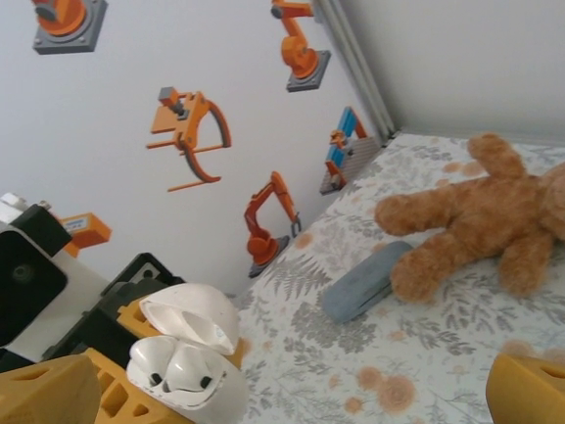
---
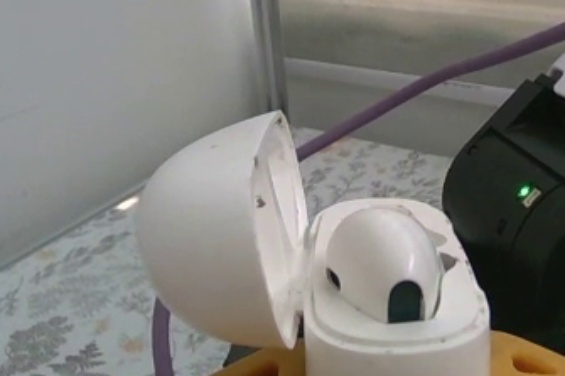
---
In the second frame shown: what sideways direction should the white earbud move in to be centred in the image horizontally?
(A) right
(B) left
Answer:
(B) left
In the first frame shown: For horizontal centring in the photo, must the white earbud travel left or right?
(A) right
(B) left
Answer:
(A) right
